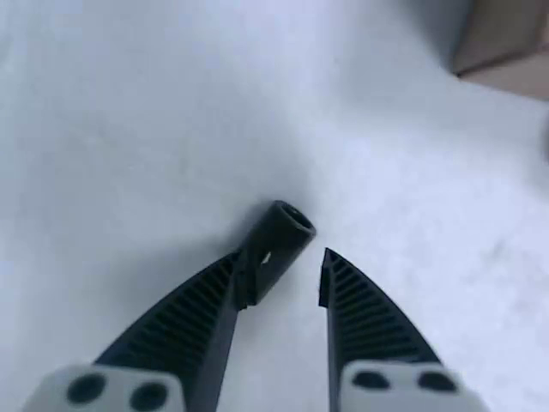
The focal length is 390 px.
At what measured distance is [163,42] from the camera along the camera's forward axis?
0.134 meters

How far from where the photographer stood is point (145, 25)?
0.133 meters

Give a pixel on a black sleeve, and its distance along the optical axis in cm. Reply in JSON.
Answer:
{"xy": [277, 247], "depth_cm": 12.8}

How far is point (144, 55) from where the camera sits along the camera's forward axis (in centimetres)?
13.7

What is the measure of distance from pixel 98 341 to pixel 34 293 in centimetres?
3.5

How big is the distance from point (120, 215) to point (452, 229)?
0.126 meters

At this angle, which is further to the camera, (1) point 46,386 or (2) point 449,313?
(2) point 449,313

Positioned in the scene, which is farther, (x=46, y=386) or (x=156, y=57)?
(x=156, y=57)

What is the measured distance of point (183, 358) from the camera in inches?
3.39

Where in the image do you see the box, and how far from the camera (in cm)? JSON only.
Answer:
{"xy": [506, 39], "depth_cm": 9.6}

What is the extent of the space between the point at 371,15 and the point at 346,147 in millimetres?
42

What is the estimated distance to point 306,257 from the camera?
14.7cm

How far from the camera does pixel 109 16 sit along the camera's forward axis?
134mm

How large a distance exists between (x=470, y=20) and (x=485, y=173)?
49 mm

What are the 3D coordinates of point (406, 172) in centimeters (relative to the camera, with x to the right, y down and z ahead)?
(4.7, -1.0, 13.5)

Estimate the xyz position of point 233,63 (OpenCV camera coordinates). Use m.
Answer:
(-0.013, -0.047, 0.133)

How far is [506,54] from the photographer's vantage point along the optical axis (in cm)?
9.5

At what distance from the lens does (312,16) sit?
124mm

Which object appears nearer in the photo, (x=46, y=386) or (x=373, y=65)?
(x=46, y=386)
